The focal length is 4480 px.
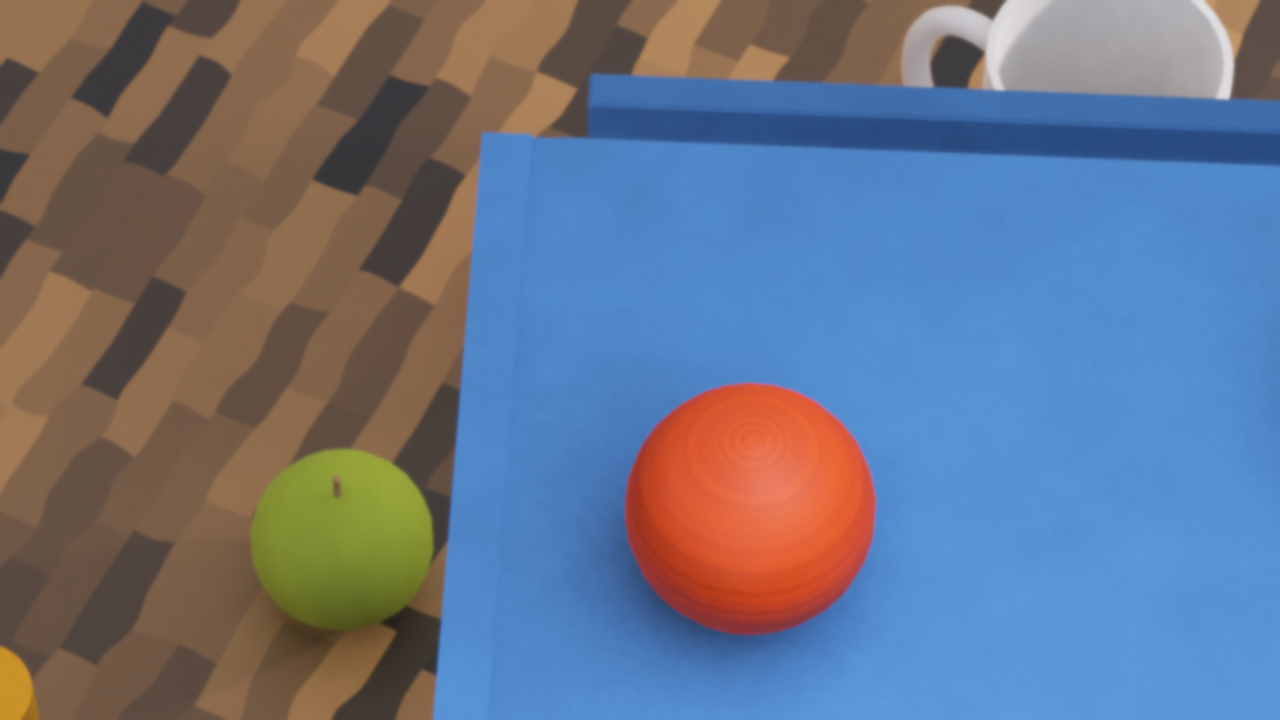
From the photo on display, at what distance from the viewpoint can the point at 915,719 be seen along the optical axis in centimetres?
101.4

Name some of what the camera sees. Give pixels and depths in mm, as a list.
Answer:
- ball [750, 509]: 984 mm

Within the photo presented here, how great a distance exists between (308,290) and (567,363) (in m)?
0.54

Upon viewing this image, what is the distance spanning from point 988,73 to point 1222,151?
216mm

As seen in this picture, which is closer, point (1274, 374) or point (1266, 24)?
point (1274, 374)

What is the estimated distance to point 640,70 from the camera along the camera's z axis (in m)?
1.65

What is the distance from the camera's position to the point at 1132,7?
1.55 metres

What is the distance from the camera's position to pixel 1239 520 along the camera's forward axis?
1044 mm

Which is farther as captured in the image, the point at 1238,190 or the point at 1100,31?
the point at 1100,31

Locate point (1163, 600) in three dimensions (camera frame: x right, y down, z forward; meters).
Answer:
(0.121, 0.055, 1.032)

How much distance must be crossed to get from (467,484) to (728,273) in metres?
0.09

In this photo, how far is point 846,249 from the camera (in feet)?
3.57

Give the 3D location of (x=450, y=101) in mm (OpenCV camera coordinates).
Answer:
(-70, -95, 1645)

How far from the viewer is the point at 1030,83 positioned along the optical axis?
158.1cm

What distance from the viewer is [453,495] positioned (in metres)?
1.05

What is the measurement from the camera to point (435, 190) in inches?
63.85

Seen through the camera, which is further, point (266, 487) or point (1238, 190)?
point (266, 487)

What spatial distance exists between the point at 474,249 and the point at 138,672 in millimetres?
459
